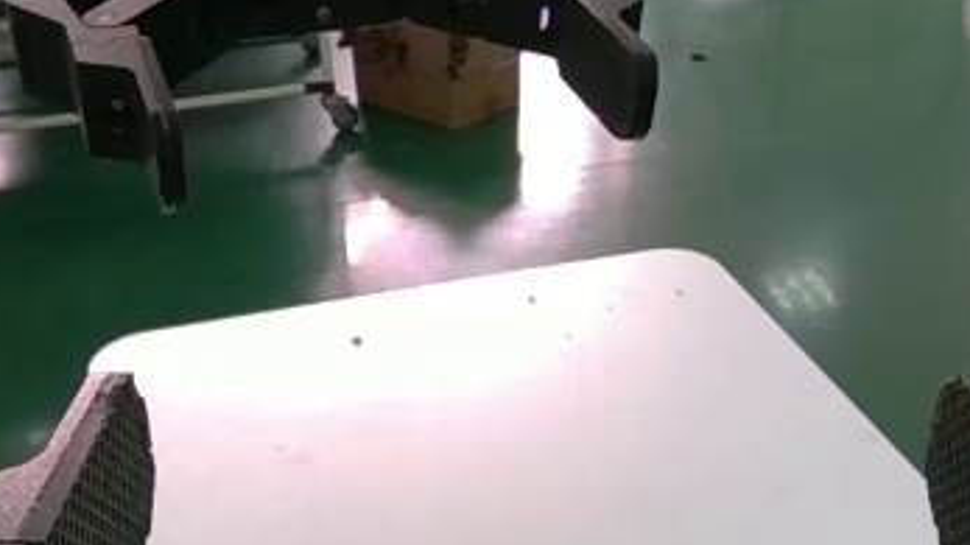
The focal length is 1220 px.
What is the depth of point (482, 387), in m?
0.910
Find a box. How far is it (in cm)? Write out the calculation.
Pixel: (434, 76)
Opposite edges: (356, 58), (519, 97)
Apparent span = √((519 - 356)² + (97 - 58)²) = 168 px
Actual span ≈ 41.8 cm
Depth = focal length · actual span / apparent span = 1220 · 41.8 / 168 = 303.5 cm
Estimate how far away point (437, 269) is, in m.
2.344
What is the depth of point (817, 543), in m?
0.766
